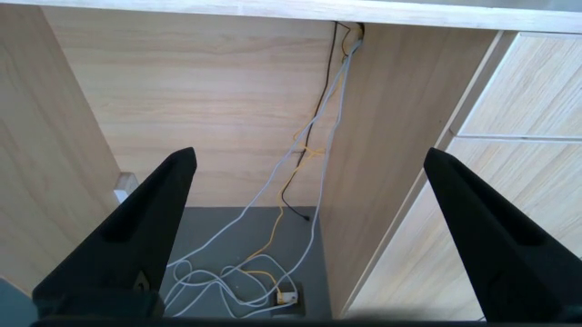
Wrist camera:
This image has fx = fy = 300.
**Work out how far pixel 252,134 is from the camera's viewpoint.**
101.4 centimeters

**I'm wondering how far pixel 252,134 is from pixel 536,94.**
79.4 centimeters

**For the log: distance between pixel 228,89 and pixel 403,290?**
71.5 centimeters

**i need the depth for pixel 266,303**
106.0 centimeters

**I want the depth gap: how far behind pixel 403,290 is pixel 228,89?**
15.5 centimeters

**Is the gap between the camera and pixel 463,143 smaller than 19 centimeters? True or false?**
False

